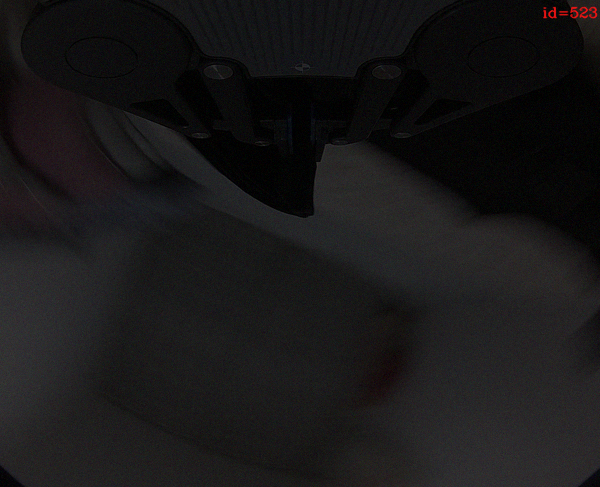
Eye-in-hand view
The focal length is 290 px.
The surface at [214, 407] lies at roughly 2.1 m from the camera.
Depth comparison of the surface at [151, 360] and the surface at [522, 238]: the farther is the surface at [151, 360].
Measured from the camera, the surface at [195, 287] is 2.3 m away.
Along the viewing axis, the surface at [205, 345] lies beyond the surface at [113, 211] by 1.3 m.
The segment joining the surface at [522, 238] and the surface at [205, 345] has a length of 2.3 m.
